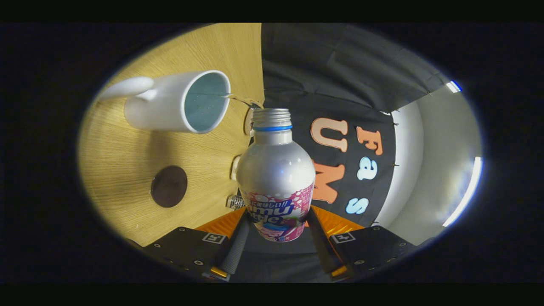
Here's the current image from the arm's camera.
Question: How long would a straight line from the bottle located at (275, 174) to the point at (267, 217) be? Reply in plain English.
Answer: Best guess: 5.0 centimetres.

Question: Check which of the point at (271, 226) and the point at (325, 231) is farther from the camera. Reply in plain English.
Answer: The point at (271, 226) is deeper.

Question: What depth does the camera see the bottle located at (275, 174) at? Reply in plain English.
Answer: About 8.8 centimetres from the camera.

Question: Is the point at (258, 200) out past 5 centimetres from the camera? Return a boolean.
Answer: true

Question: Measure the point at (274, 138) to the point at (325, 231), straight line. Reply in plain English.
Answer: roughly 8.8 centimetres

